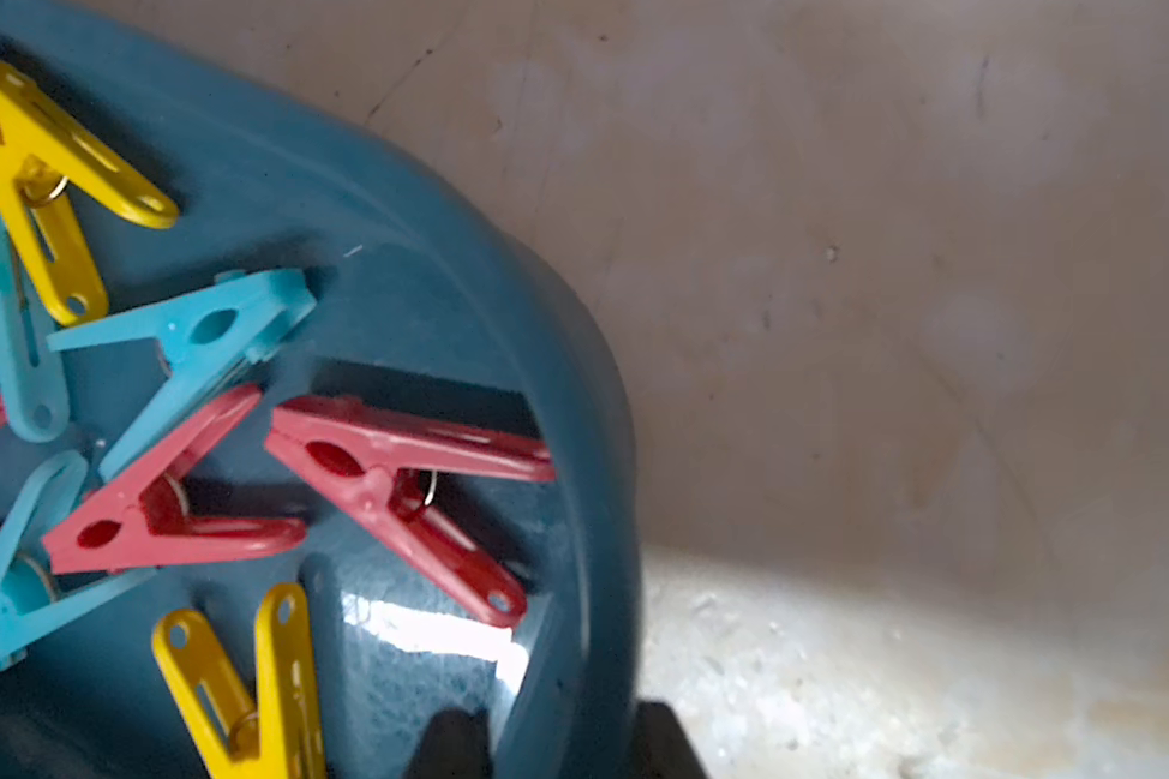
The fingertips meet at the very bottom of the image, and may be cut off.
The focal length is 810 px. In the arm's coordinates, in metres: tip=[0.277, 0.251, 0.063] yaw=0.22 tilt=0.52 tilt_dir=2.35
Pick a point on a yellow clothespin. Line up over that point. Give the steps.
Yellow clothespin: pixel (259, 745)
Spot straight below the gripper: (543, 774)
Gap right in the image ≈ -0.071 m
Gap up in the image ≈ -0.030 m, after correcting for the viewing angle (in raw pixels, the point is above the landing spot)
Image right, in the arm's axes = (cos(yaw), sin(yaw)) = (cos(0.22), sin(0.22)) = (0.976, 0.218)
Image up, in the arm's axes = (-sin(yaw), cos(yaw)) = (-0.218, 0.976)
Move = gap right × image right + gap up × image up = -0.071 × (0.976, 0.218) + (-0.030) × (-0.218, 0.976) = (-0.063, -0.045) m
New position = tip + move = (0.277, 0.251) + (-0.063, -0.045) = (0.214, 0.206) m
Length of the move = √((-0.063)² + (-0.045)²) = 0.077 m
Lined up to begin with (within 0.02 m)? 0.077 ≥ 0.02, so no
